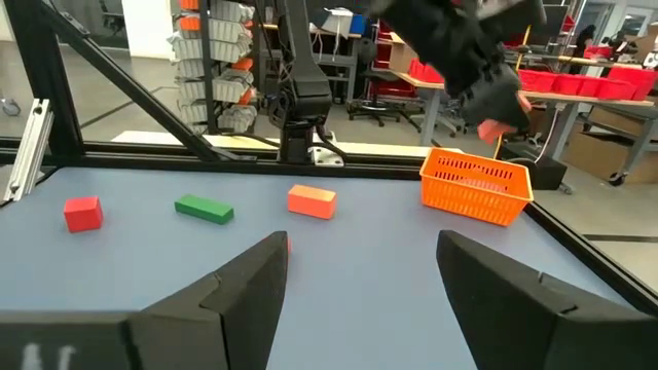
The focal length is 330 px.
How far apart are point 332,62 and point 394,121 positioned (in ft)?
3.17

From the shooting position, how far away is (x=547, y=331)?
59 mm

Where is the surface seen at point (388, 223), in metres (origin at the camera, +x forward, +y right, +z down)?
(0.450, 0.078, 0.050)

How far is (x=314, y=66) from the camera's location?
517 mm

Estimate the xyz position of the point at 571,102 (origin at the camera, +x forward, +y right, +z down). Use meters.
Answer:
(2.395, 1.752, -0.614)

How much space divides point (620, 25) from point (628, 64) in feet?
5.96

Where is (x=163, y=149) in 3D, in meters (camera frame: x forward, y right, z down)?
(0.562, -0.282, -0.063)

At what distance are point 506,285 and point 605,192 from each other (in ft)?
11.29

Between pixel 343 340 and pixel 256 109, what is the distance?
332.4cm

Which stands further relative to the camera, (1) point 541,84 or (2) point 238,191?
(1) point 541,84

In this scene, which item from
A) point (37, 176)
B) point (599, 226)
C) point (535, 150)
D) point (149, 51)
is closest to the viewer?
point (37, 176)

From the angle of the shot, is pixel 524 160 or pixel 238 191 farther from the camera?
pixel 524 160

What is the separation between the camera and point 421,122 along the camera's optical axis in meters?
3.69

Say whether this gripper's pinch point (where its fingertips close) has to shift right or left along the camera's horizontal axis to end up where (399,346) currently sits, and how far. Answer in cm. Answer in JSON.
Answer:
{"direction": "right", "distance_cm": 4.7}

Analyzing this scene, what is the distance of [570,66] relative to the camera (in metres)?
3.02

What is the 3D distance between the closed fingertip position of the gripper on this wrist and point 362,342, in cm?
20.4

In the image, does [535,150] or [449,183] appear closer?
[449,183]

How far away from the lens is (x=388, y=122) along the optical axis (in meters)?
3.78

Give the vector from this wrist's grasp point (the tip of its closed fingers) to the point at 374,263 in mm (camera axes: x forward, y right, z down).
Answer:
(263, 39, 68)

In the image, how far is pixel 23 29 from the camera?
0.43m

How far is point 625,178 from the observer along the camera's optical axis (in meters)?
2.83

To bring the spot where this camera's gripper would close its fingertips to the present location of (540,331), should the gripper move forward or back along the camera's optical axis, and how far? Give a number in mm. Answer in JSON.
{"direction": "back", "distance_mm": 48}

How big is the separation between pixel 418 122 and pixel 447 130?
0.33m

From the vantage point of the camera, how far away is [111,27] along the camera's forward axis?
4.57 metres

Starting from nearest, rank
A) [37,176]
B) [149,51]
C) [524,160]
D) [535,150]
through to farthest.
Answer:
1. [37,176]
2. [524,160]
3. [535,150]
4. [149,51]

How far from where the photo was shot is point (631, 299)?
1.146ft
